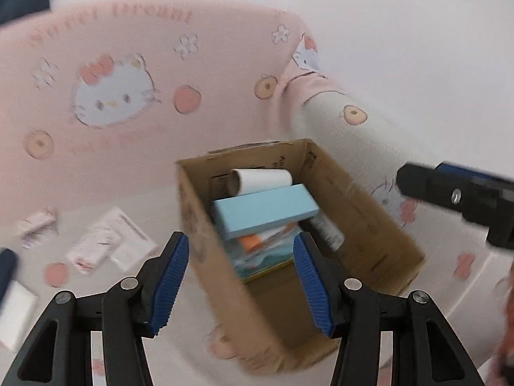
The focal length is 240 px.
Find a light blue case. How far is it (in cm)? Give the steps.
Pixel: (246, 214)
Edge pixels: (261, 191), (270, 228)
Span in the image = √((270 - 261)² + (228 - 191)²) = 38 px
True span ≈ 5.8 cm
Distance from the camera = focal length · true span / span in the image = 240 · 5.8 / 38 = 36.6 cm
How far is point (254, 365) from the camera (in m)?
0.235
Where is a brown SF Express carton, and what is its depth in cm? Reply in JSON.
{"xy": [287, 329], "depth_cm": 32.9}
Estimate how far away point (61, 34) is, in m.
0.302
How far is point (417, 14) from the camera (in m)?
0.330
